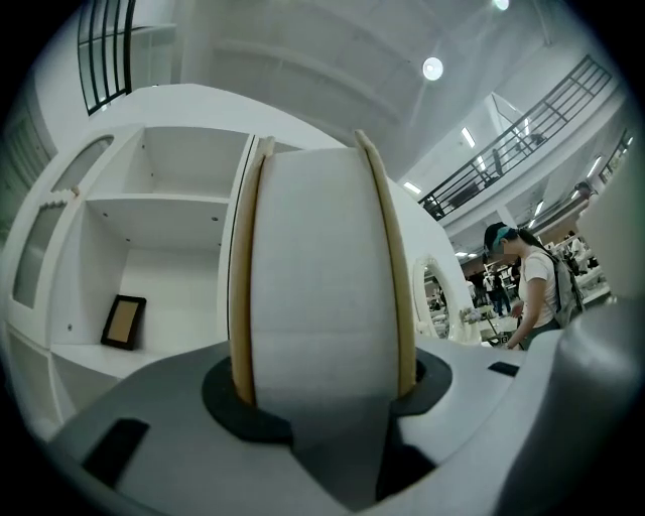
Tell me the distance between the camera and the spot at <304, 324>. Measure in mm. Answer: ~70 millimeters.
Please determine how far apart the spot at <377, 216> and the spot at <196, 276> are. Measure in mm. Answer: ~502 millimeters.
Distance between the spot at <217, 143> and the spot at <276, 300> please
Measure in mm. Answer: ~588 millimeters.
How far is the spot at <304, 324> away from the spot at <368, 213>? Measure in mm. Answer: ~70 millimeters.
